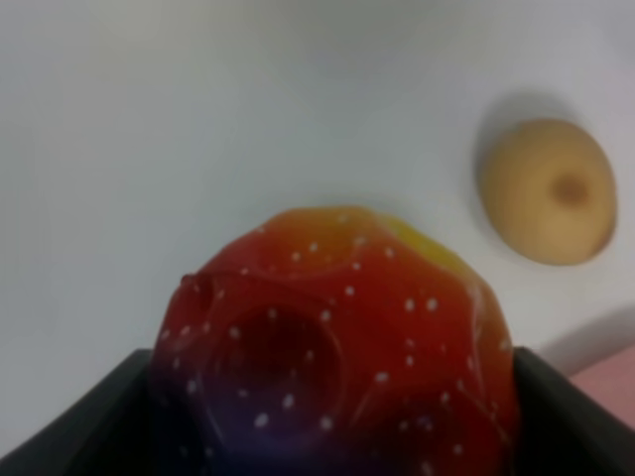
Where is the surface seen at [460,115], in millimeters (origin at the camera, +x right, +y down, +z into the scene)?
(80, -70, 345)

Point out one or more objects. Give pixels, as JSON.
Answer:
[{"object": "ball", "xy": [337, 346]}]

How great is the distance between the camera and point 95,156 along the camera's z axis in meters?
0.351

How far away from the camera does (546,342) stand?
33.7cm

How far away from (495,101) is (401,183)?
0.232 ft

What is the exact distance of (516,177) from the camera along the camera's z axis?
309 millimetres

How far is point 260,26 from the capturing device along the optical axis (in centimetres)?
35.2

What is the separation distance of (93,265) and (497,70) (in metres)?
0.255

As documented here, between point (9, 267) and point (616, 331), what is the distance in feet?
1.123

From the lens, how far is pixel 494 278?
1.112 feet

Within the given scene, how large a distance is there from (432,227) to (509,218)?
4.4 cm

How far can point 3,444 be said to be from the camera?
34.3cm

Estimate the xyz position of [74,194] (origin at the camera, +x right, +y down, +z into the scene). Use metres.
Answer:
(-0.141, -0.025, 0.350)

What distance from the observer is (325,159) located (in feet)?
1.136

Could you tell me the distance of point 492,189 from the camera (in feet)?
1.057
